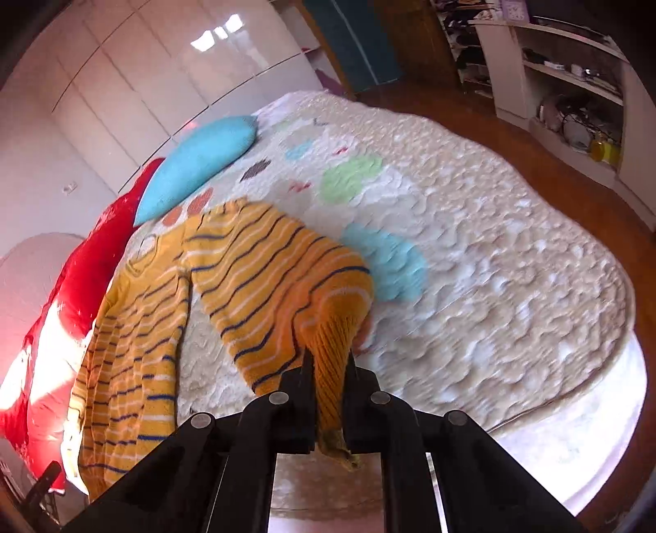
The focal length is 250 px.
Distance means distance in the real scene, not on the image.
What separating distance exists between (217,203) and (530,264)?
1.659ft

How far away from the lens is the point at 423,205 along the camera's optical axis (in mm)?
204

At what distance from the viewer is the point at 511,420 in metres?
0.093

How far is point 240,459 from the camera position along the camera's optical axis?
49 millimetres

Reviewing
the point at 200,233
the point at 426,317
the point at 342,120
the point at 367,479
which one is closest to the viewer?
the point at 367,479

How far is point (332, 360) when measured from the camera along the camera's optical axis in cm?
9.7

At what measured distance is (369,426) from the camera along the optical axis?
66 mm

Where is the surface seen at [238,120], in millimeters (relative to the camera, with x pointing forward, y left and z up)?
(528, 223, 420)

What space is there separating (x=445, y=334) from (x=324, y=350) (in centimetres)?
8.3

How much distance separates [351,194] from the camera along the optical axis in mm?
254

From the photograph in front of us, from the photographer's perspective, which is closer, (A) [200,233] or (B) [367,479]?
(B) [367,479]

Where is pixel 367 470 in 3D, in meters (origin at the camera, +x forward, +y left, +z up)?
(0.114, -0.025, -0.108)

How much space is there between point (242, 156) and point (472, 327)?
2.145 ft

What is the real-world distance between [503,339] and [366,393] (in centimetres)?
10.0

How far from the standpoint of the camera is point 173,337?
242 mm

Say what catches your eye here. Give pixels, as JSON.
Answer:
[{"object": "wooden floor", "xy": [533, 160]}]

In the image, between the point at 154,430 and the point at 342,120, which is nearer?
the point at 154,430

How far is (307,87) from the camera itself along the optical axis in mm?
1590
